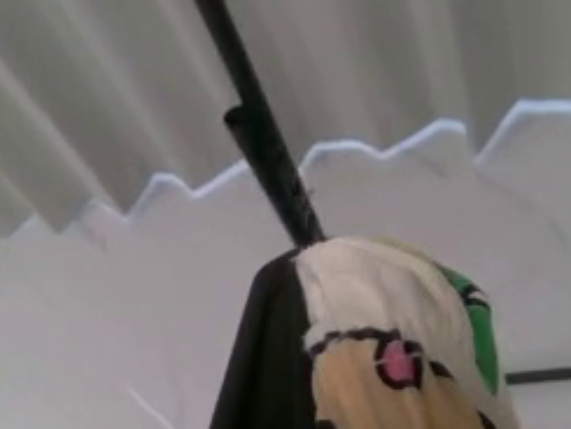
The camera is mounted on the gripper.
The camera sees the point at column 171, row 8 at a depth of 1.35 m.
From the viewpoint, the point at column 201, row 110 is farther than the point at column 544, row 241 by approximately 0.20 m.
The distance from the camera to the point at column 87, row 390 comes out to 1.46 m.
